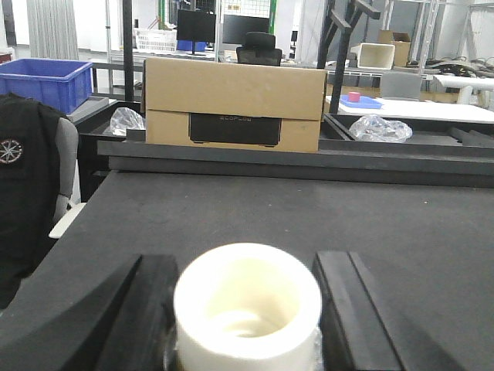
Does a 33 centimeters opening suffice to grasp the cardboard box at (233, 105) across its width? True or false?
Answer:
True
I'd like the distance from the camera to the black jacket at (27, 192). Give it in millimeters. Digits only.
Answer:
1031
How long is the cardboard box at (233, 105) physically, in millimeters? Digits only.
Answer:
454
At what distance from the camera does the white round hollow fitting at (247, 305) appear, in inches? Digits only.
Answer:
4.0
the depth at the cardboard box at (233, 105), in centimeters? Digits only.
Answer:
95.5
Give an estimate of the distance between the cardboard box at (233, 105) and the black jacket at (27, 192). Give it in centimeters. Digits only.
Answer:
60.1
